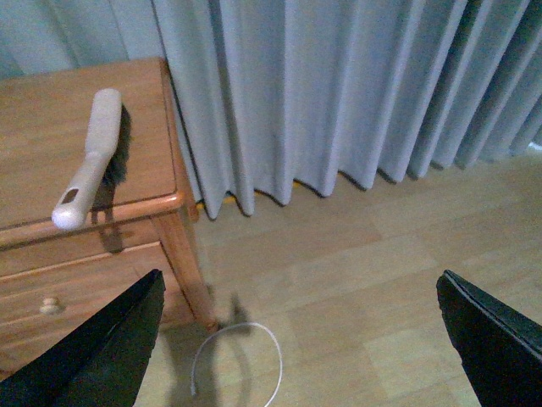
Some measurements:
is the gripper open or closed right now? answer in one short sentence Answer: the gripper is open.
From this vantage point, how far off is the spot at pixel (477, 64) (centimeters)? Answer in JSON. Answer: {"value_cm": 88.4}
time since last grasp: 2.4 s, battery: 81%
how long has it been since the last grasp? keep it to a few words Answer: 2.4 seconds
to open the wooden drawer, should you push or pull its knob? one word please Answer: pull
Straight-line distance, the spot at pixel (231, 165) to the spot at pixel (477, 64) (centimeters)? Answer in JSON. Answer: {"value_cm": 71.0}
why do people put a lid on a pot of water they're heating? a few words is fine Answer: so it boils faster
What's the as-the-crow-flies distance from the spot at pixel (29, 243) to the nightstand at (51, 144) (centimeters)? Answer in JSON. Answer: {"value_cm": 15.8}
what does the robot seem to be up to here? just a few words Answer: maybe approaching the white handled item
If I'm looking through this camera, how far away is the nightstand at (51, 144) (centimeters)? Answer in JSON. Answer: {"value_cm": 49.7}
